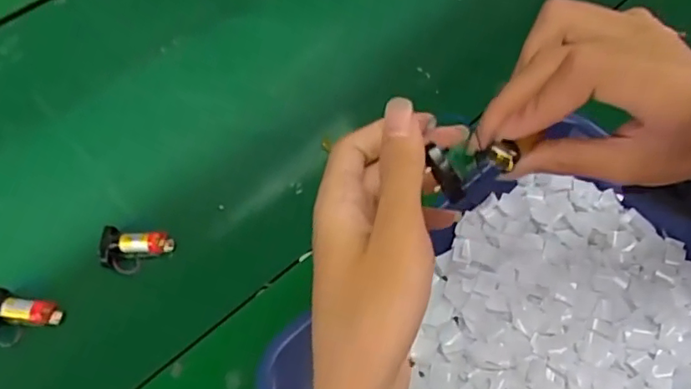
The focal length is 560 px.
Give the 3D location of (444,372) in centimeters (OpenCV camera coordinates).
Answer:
(7.2, 12.9, 39.1)

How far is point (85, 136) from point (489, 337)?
385 millimetres

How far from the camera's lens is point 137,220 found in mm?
501

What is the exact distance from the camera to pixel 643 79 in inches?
8.32

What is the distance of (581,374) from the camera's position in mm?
371

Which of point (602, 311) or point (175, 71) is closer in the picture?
point (602, 311)

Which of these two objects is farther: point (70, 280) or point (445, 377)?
point (70, 280)

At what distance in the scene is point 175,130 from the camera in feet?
1.791

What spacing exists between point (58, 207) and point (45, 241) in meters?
0.031

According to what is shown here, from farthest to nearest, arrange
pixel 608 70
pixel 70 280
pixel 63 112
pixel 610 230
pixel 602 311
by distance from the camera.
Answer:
pixel 63 112 → pixel 70 280 → pixel 610 230 → pixel 602 311 → pixel 608 70

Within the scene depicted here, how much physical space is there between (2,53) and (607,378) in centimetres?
61.5

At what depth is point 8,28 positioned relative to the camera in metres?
0.623

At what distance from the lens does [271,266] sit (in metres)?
0.472

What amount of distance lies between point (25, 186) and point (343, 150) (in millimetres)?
360

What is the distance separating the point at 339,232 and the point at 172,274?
27.4cm

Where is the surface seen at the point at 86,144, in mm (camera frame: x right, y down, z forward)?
(-219, -41, 528)

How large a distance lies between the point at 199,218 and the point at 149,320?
0.090 meters

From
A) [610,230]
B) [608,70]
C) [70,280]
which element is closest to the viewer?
[608,70]

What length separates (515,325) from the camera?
394mm

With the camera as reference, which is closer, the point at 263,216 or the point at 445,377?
the point at 445,377

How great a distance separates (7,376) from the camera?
0.444 meters

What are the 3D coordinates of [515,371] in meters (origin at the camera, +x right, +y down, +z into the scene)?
(0.122, 0.127, 0.380)

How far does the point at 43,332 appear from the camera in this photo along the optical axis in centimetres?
46.1
